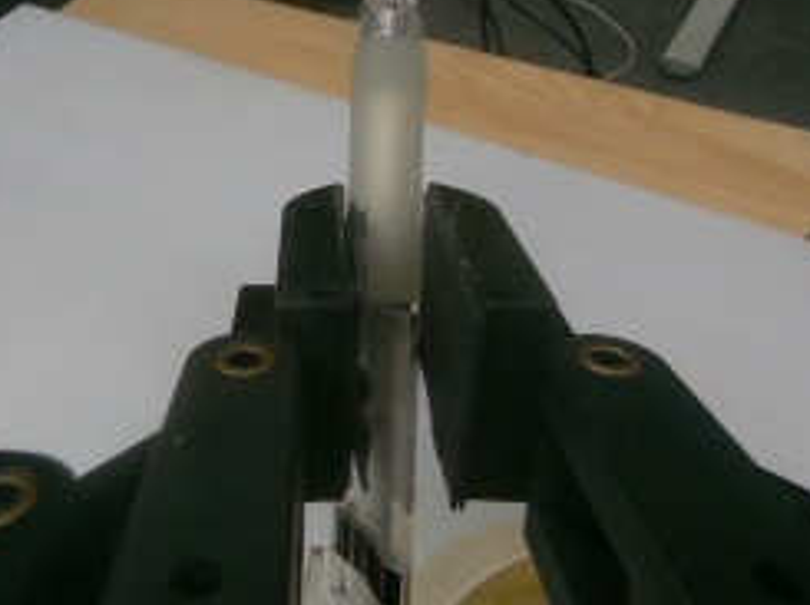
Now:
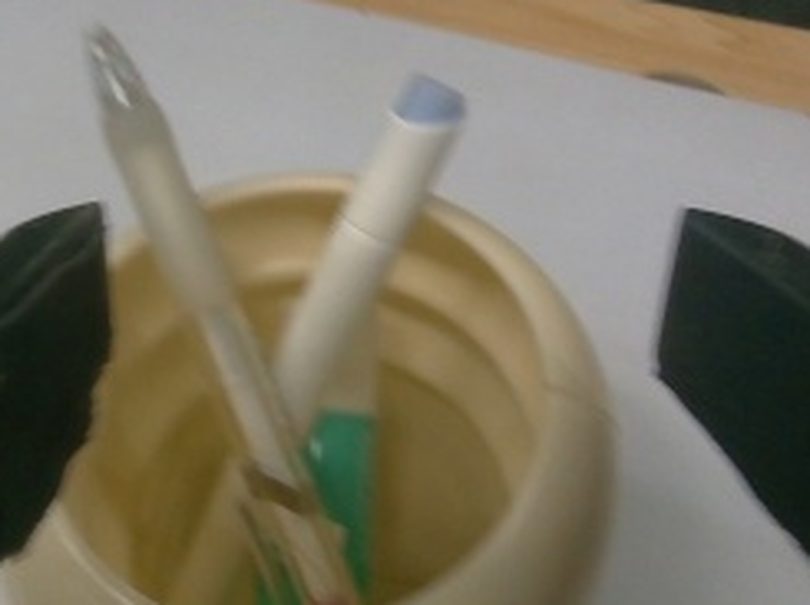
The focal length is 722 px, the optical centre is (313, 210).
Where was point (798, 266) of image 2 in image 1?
on the gripper
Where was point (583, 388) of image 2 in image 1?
out of view
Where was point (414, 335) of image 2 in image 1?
out of view
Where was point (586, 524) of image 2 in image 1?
out of view
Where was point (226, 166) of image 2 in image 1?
hidden
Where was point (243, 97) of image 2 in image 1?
hidden
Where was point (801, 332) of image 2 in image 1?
on the gripper
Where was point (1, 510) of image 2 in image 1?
on the gripper
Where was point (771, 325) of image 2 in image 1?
on the gripper
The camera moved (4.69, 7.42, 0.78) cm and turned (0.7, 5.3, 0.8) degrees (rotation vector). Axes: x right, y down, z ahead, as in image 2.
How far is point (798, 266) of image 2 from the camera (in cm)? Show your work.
Same point in image 1: it moves with the camera, so can't triangulate
Depth by eye ≈ 7.3 cm
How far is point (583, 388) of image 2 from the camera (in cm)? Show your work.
Same point in image 1: out of view, so can't triangulate
Depth by eye ≈ 10.8 cm
